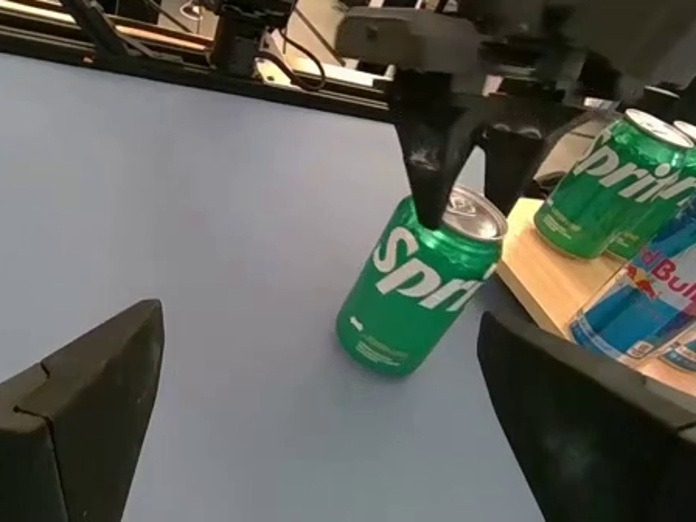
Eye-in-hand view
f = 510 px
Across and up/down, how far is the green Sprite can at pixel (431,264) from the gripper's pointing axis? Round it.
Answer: Shift 7 centimetres right and 5 centimetres down.
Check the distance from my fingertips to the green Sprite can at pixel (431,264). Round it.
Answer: Close to 17 centimetres.
